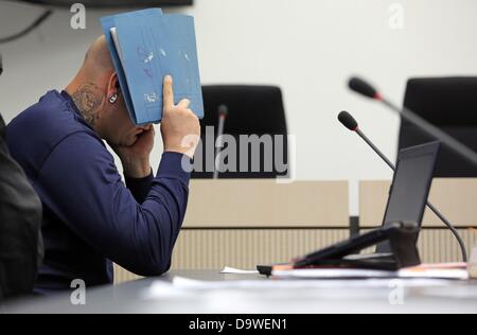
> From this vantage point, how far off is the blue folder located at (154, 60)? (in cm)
Around 299.9 cm.
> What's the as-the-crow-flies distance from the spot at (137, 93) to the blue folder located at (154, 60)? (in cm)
Around 9.8 cm.
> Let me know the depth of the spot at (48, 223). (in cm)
Around 286.5 cm.
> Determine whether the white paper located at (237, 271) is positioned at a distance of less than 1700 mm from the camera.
No.
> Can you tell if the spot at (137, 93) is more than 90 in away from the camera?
Yes.
